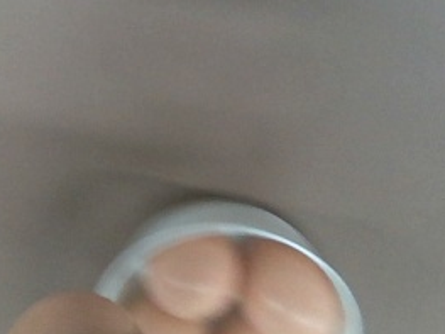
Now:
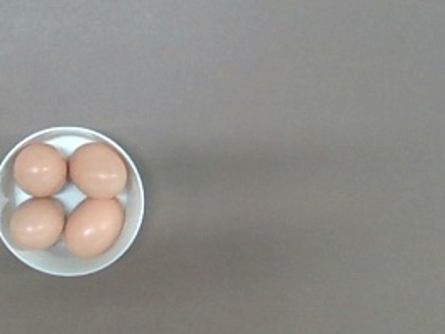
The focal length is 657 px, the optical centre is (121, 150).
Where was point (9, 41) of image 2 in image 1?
[201, 29]
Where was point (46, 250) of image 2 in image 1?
out of view
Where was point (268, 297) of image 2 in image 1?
out of view
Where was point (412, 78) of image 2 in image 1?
out of view
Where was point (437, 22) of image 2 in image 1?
out of view
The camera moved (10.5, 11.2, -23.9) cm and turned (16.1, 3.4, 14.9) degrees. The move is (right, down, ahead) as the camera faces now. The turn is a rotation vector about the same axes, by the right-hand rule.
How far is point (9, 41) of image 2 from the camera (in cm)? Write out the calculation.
Same point in image 1: (201, 29)
Lens distortion: small
Corrected for the turn = (201, 29) rotated by (-16.1, -3.4, -14.9) degrees = (152, 202)
Shift in y = 202 - 41 = 161 px
Pixels from centre = 202 - 150 = 52 px
Depth = (focal length × move down - pixels from centre × move ahead) / shift = (657 × 11.2 - 52 × (-23.9)) / 161 = (7358.4 - (-1242.8)) / 161 = 8601.2 / 161 = 53.4 cm
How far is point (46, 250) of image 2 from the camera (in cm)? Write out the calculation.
Same point in image 1: out of view, so can't triangulate
Depth by eye ≈ 53.0 cm
